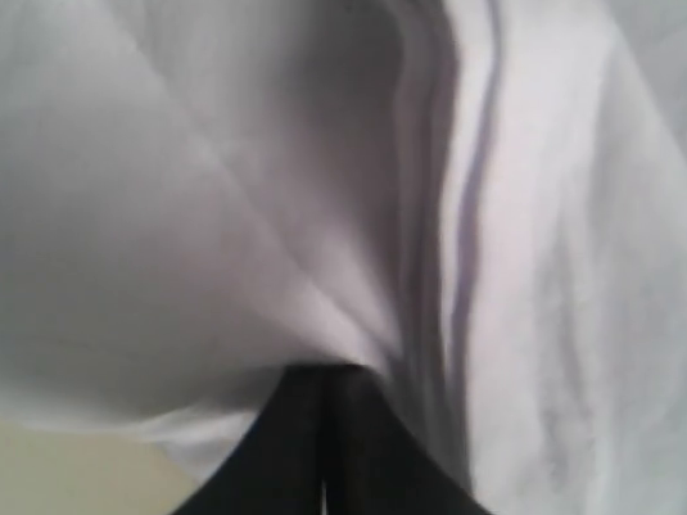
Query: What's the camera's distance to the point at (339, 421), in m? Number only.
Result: 0.094
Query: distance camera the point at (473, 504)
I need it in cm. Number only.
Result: 7.4
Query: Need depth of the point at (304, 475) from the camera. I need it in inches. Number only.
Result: 3.2
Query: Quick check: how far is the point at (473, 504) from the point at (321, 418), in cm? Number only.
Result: 3.0
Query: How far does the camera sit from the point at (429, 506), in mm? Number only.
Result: 72
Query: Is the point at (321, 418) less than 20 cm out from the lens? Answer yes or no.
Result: yes
